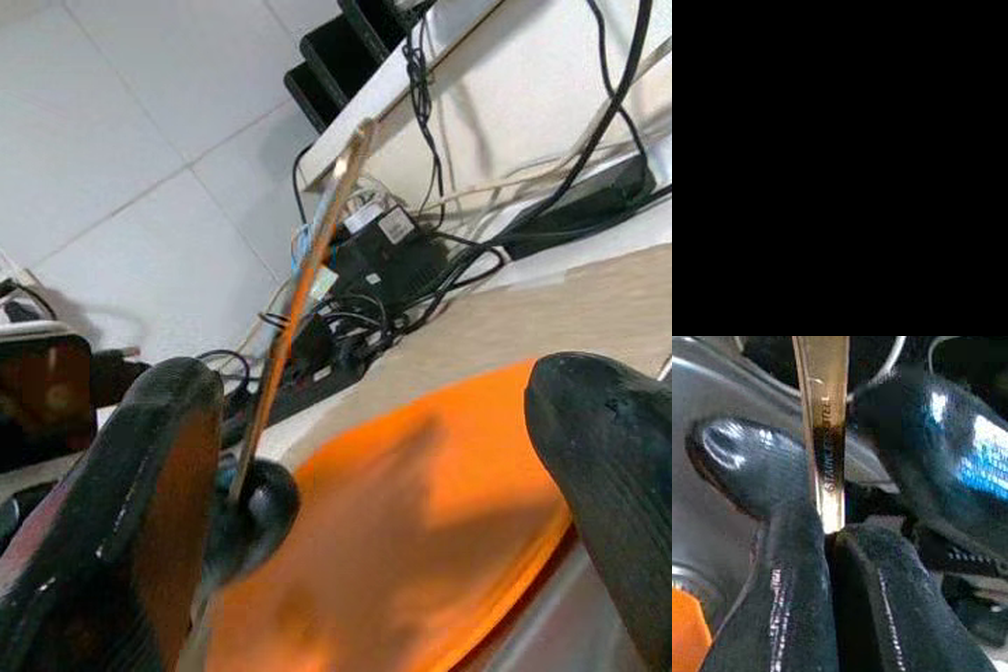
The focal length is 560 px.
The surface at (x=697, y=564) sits 59.2 centimetres from the camera.
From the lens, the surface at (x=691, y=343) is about 62.0 centimetres away.
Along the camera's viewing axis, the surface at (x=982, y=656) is 6.8 centimetres out.
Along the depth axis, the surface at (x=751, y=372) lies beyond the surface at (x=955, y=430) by 52.9 centimetres.
